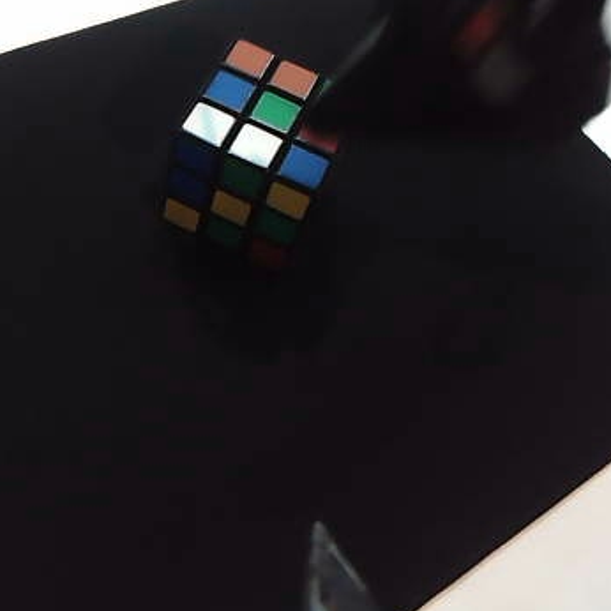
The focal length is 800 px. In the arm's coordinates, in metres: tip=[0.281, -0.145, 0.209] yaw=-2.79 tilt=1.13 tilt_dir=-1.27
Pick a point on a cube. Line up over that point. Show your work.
Cube: at (249, 159)
Going straight down, the gripper lands: below the image
Offset right in the image: about 0.035 m
Offset up in the image: about 0.167 m
Image right, in the arm's axes = (cos(yaw), sin(yaw)) = (cos(-2.79), sin(-2.79)) = (-0.939, -0.344)
Image up, in the arm's axes = (-sin(yaw), cos(yaw)) = (0.344, -0.939)
Move = offset right * image right + offset up * image up = 0.035 * (-0.939, -0.344) + 0.167 * (0.344, -0.939) = (0.025, -0.169) m
New position = tip + move = (0.281, -0.145) + (0.025, -0.169) = (0.306, -0.314) m
Distance to move = sqrt(0.025^2 + (-0.169)^2) = 0.171 m
Lined up before the move (within 0.02 m)? 0.171 >= 0.02, so no
